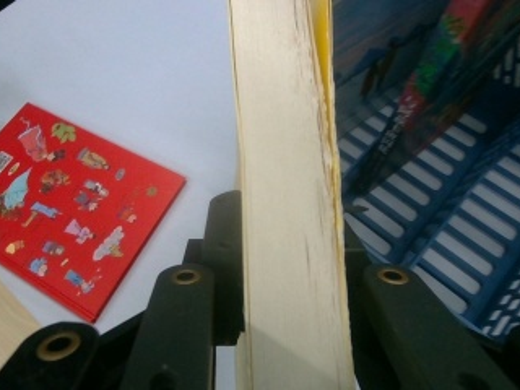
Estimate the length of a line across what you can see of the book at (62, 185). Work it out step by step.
Physical size: about 17.0 cm
Endpoints: (8, 269), (95, 137)
Size in the image = sqrt((95 - 8)^2 + (269 - 137)^2) = 158 px
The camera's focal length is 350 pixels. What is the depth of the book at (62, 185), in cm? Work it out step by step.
Distance from the camera = focal length * physical size / size in the image = 350 * 17.0 / 158 = 37.7 cm
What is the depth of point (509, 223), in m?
0.352
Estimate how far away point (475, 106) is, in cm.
40.1
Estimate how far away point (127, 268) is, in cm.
35.9
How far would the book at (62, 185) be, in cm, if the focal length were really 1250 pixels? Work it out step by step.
Distance from the camera = focal length * physical size / size in the image = 1250 * 17.0 / 158 = 134.5 cm
